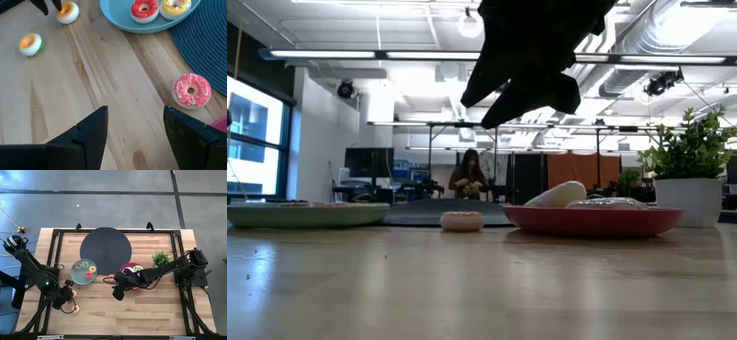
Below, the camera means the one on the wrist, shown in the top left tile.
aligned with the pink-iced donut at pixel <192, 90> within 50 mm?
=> no
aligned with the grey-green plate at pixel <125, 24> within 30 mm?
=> no
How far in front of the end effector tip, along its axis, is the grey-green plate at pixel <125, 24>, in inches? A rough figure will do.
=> around 8 in
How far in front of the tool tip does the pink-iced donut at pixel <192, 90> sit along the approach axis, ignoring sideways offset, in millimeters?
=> around 89 mm
